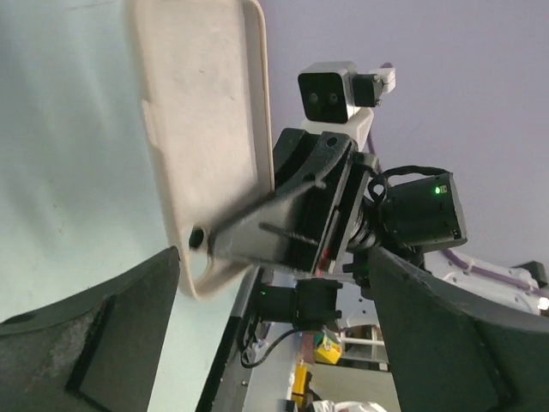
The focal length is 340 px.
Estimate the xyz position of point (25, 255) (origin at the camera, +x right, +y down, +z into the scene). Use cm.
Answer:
(-13.4, 2.5, 17.6)

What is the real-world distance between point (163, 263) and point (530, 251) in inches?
37.42

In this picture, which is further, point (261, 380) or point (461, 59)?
point (261, 380)

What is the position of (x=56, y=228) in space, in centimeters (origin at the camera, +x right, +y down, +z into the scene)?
(-13.0, 1.2, 19.4)

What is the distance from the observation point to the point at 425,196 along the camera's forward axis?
10.59 inches

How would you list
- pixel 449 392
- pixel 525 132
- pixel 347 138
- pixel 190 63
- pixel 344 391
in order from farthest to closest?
pixel 344 391 → pixel 525 132 → pixel 347 138 → pixel 190 63 → pixel 449 392

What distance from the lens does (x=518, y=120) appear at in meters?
0.634

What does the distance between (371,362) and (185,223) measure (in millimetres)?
4502

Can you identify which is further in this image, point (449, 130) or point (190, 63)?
point (449, 130)

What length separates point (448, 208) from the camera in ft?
0.859

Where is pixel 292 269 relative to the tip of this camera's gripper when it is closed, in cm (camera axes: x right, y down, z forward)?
(1.1, 2.2, 7.2)

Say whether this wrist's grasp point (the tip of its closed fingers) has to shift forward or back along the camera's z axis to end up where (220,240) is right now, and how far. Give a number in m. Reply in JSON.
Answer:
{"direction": "forward", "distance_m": 0.026}

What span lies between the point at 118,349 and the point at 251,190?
11.9 centimetres

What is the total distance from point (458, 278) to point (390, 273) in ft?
0.994

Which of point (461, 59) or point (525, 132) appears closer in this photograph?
point (461, 59)

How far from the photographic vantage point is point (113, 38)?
237mm

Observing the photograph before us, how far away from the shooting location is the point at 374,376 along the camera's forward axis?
4.023 m

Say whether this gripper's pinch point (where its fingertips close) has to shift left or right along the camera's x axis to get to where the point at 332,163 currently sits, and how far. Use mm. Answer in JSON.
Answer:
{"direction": "right", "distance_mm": 38}

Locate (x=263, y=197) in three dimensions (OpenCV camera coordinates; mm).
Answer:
(-8, -7, 206)

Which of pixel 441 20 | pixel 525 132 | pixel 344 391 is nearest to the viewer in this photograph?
pixel 441 20

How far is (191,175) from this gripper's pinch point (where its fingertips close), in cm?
4.9

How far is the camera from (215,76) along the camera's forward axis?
0.474 ft

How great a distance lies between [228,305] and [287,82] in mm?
448

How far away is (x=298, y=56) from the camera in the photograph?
25.15 inches

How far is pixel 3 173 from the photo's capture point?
16.4 centimetres

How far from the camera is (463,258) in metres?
0.384

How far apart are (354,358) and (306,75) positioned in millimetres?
4418
